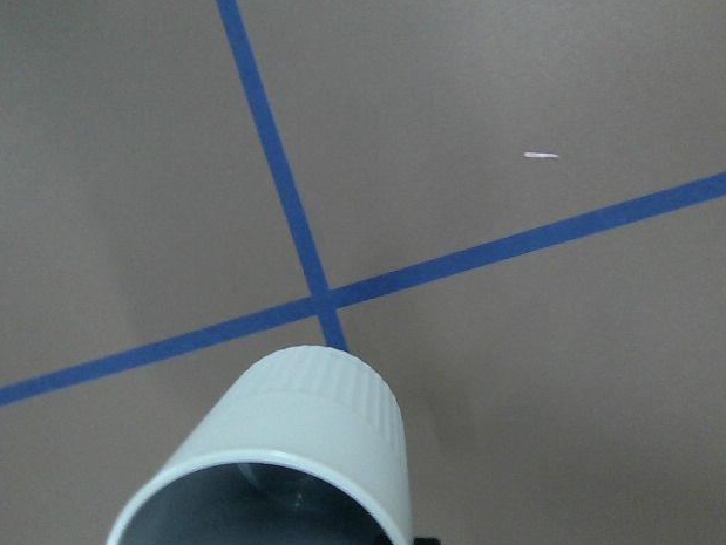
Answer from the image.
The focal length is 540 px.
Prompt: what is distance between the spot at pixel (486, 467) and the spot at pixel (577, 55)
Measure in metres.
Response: Around 0.197 m.

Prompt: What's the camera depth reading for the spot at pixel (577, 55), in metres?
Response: 0.246 m or so.

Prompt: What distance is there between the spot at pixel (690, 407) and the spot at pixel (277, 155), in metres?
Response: 0.227 m or so.

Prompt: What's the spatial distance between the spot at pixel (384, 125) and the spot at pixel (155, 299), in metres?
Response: I'd say 0.148 m.

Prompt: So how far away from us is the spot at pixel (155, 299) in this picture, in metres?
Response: The camera is 0.285 m from the spot at pixel (155, 299).

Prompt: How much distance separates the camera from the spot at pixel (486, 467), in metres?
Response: Around 0.261 m.

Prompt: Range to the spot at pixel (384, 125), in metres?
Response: I'd estimate 0.262 m.

